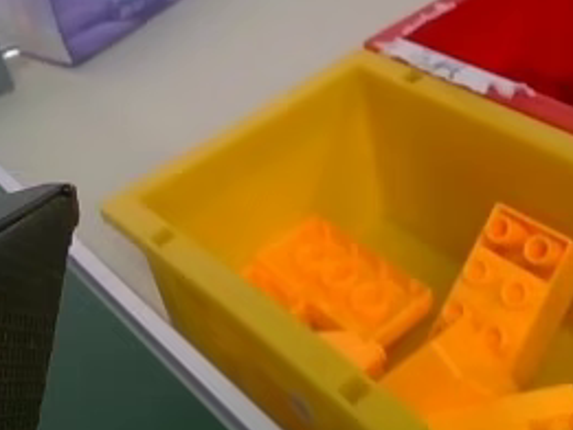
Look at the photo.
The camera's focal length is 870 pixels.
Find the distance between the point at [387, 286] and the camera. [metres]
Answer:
0.297 metres.
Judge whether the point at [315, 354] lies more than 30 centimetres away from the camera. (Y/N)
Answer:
N.
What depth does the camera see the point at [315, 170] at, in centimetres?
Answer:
32.2 centimetres.
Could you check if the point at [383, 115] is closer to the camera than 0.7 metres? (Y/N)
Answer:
Y.
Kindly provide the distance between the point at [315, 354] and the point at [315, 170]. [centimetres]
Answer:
12.2 centimetres.
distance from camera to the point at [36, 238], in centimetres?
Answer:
9.1 centimetres.
